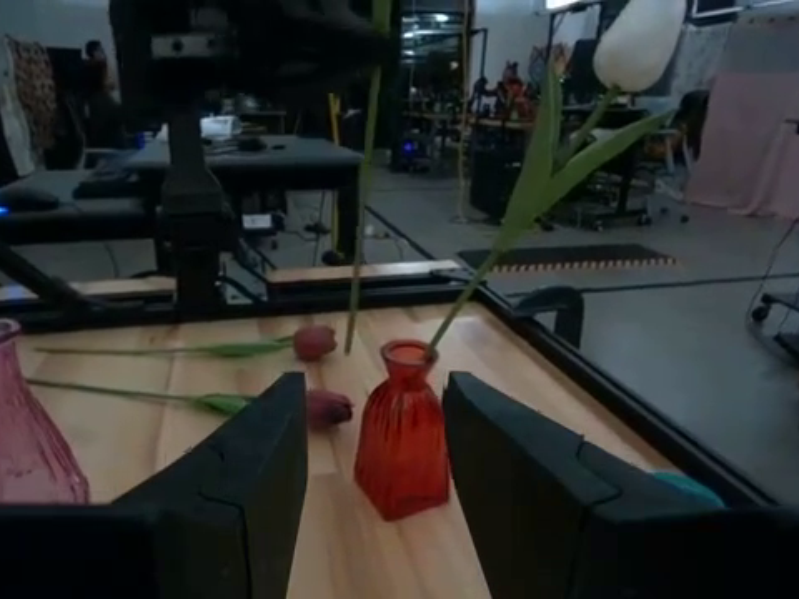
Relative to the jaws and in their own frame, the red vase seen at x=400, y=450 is 35 mm right, 157 mm down and 197 mm forward.
